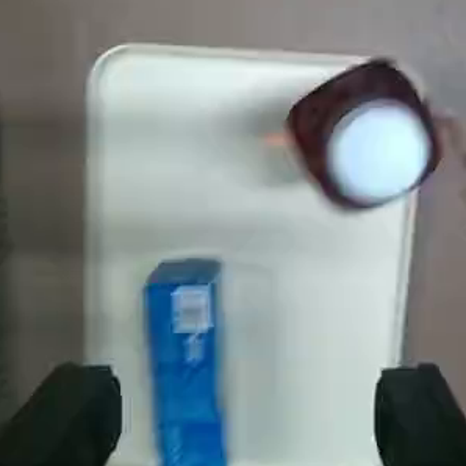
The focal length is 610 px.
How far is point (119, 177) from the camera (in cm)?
49.9
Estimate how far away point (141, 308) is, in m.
0.517
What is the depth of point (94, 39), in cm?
48.3
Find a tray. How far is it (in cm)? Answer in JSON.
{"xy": [252, 183], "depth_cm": 49.6}
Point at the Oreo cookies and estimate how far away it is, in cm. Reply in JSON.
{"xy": [186, 371], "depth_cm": 46.5}
